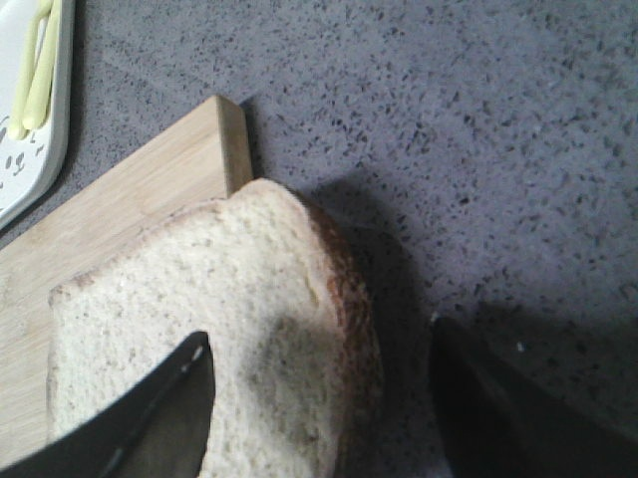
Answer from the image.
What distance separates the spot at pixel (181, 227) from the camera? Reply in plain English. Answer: It's about 16.9 centimetres away.
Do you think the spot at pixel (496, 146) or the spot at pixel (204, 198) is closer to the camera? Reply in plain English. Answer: The closer one is the spot at pixel (496, 146).
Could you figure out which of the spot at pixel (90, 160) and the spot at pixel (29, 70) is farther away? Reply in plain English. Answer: The spot at pixel (29, 70) is more distant.
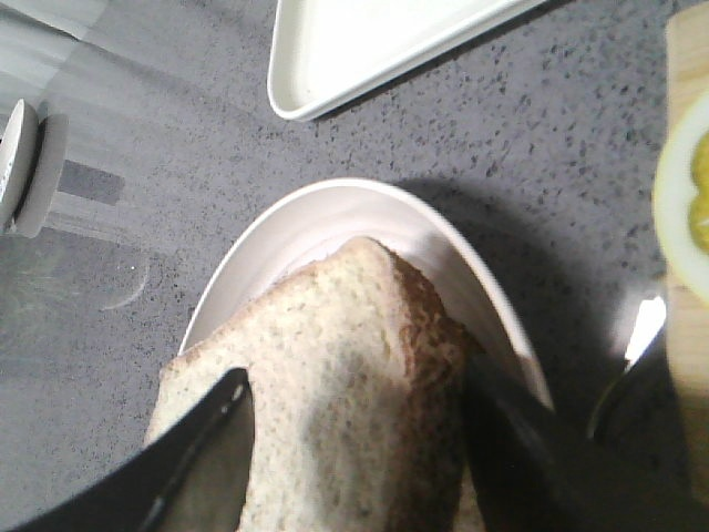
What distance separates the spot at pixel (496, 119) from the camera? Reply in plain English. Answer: It's about 17.6 centimetres away.
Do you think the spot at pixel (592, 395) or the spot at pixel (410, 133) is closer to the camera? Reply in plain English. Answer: The closer one is the spot at pixel (592, 395).
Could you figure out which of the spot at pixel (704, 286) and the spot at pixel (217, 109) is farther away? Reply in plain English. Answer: The spot at pixel (217, 109) is more distant.
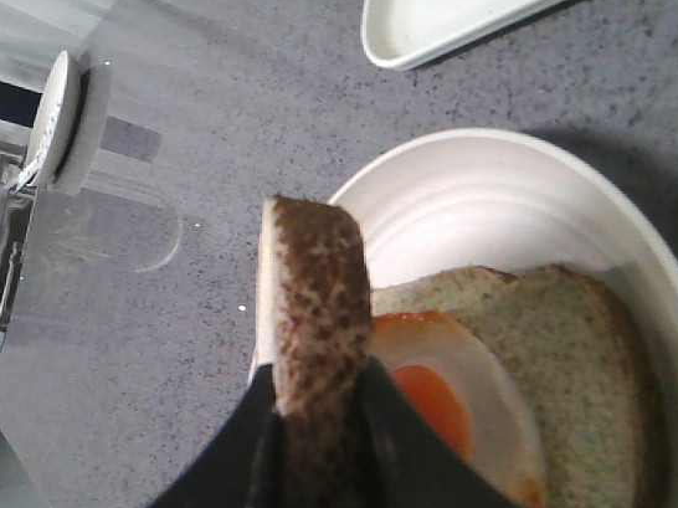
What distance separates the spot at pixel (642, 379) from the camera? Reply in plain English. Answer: It's about 15.0 centimetres away.
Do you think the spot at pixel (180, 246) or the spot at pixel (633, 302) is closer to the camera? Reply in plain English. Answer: The closer one is the spot at pixel (633, 302).
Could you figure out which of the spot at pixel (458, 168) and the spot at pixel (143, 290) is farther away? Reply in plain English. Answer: The spot at pixel (143, 290) is more distant.
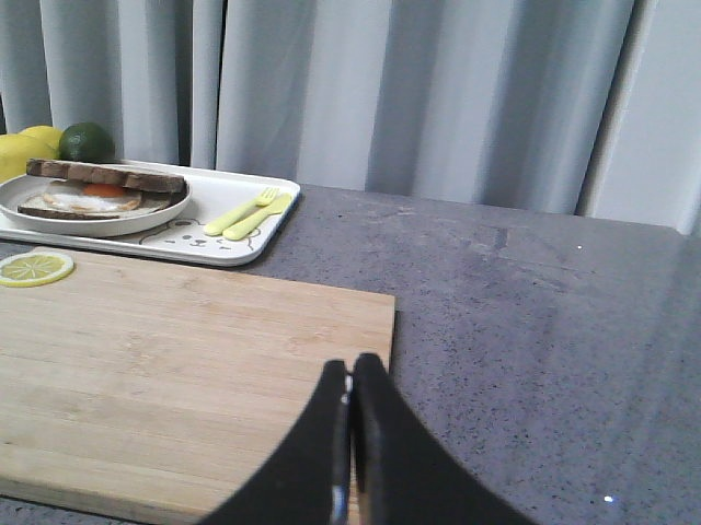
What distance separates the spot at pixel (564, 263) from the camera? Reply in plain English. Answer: It's about 60.8 centimetres away.
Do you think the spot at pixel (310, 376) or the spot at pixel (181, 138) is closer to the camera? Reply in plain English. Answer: The closer one is the spot at pixel (310, 376).
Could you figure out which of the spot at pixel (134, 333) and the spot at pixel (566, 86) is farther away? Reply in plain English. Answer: The spot at pixel (566, 86) is more distant.
